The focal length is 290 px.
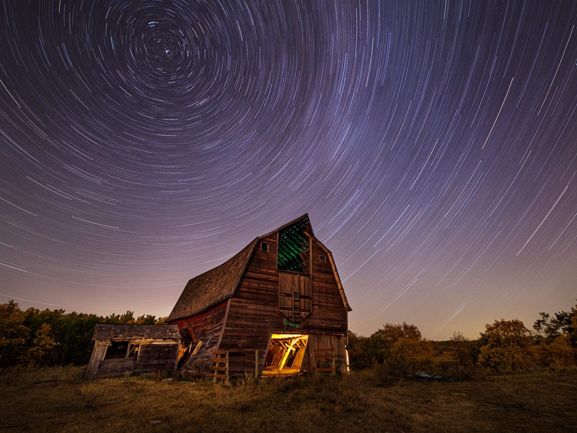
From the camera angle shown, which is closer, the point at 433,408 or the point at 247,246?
the point at 433,408

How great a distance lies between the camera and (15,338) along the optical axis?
29.2 m

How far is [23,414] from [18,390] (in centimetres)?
596

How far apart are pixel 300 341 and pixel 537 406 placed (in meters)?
15.3

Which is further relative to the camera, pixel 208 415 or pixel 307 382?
pixel 307 382

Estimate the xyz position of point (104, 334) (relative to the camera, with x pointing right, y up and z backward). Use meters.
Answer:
(-12.12, -7.93, -19.81)

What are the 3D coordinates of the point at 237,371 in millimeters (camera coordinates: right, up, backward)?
(-2728, -8495, -15985)

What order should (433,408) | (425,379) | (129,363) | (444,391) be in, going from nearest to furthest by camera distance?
(433,408) → (444,391) → (425,379) → (129,363)

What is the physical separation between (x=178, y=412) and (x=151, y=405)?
185cm

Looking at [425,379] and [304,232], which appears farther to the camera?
[304,232]

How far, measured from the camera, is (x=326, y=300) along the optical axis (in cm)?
2019

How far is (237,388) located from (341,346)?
353 inches

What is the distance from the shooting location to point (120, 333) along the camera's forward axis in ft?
66.5

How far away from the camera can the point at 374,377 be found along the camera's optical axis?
55.1 ft

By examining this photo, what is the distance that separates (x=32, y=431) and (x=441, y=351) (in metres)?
73.9

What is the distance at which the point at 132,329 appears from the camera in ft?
68.6

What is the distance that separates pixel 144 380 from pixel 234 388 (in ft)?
22.5

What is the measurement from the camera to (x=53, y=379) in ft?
55.2

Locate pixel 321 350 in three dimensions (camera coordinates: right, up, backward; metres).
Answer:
(2.09, -8.65, -18.49)

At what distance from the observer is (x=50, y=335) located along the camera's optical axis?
104 ft

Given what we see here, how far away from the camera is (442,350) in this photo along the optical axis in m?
67.2

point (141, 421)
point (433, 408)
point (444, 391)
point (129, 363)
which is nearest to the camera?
point (141, 421)

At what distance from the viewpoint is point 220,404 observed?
1020 centimetres
